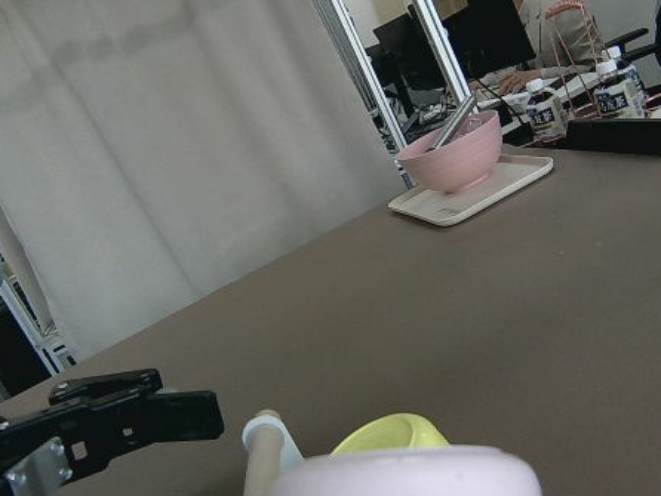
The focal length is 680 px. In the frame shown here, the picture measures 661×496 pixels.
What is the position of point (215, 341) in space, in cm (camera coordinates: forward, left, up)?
(108.8, 18.0, -14.6)

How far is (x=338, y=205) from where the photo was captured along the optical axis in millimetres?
2048

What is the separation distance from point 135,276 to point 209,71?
61.8 centimetres

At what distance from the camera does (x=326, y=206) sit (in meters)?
2.041

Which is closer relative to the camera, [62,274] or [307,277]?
[307,277]

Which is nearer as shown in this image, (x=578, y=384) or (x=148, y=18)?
(x=578, y=384)

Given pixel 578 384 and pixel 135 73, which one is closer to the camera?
pixel 578 384

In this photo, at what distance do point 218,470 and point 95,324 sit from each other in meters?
1.371

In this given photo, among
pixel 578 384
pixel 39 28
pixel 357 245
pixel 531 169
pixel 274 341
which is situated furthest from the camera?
pixel 39 28

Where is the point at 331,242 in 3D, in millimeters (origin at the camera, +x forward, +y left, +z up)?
(1322, -2, 12)

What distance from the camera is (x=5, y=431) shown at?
0.929ft

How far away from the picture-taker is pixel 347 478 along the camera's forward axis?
12.1 centimetres

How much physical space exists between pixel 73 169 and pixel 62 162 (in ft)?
0.109

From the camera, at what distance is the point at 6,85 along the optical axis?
72.67 inches

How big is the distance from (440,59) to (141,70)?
915 millimetres

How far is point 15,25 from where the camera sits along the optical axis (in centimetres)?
182.9

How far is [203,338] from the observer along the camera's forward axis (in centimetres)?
113.6

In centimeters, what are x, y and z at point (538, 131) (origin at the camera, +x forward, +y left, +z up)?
(125.7, -38.7, 21.8)

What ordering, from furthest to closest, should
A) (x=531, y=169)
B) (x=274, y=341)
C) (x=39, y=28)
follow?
(x=39, y=28)
(x=531, y=169)
(x=274, y=341)

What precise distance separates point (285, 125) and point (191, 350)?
1033 millimetres

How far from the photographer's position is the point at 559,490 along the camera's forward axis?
444mm

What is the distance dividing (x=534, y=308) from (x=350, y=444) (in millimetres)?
443

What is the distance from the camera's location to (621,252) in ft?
2.325
